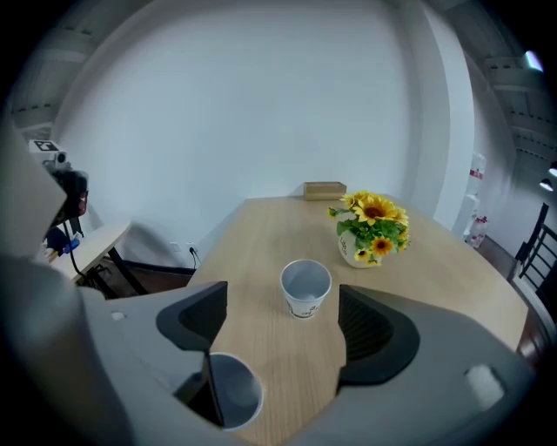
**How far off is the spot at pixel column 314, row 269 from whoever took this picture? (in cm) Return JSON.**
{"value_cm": 19.9}

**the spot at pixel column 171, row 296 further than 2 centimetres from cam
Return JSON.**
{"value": true}

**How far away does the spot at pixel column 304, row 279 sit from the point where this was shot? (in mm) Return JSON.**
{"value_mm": 214}

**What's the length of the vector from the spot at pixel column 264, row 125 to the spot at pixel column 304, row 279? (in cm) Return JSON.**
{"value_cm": 75.0}

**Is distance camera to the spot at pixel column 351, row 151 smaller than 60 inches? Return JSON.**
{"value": true}

